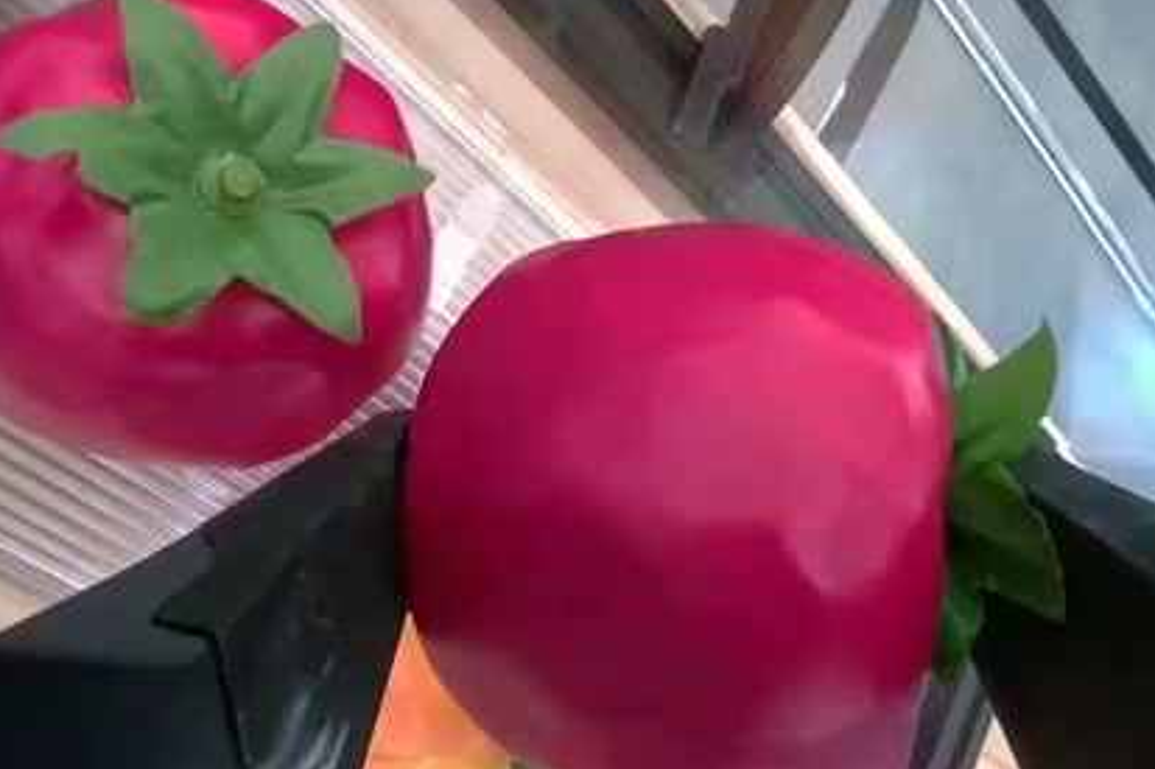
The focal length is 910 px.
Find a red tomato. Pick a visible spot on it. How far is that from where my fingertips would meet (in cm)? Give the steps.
Where the fingertips would meet: pixel (672, 454), depth ≈ 10.9 cm
Red tomato: pixel (675, 501), depth ≈ 7.7 cm
Forward = object depth − fingertip depth = 7.7 − 10.9 = -3.2 cm
Right of the fingertips ≈ -0.3 cm
Down from the fingertips ≈ -0.1 cm
Total distance = √(forward² + right² + down²) = √((-3.2)² + (-0.3)² + (-0.1)²) = 3.2 cm
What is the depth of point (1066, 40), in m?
1.87
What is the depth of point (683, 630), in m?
0.08
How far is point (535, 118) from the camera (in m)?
0.20
